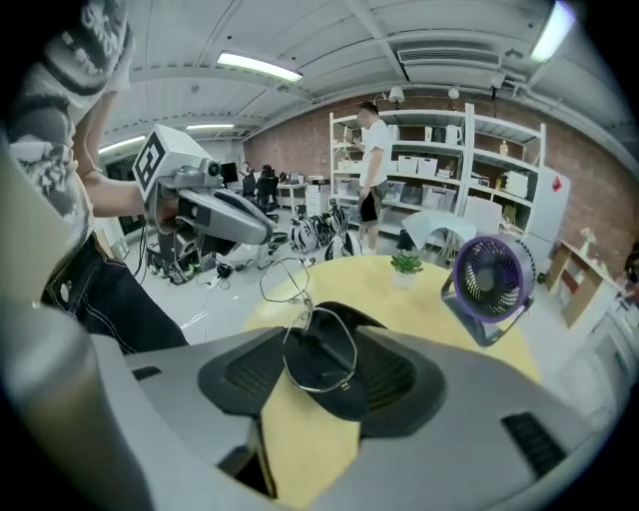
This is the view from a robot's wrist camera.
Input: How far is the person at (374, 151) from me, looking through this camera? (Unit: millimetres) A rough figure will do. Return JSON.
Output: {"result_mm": 1128}
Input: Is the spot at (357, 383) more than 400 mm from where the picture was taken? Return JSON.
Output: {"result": false}
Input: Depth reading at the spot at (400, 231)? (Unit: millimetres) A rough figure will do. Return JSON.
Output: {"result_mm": 1937}
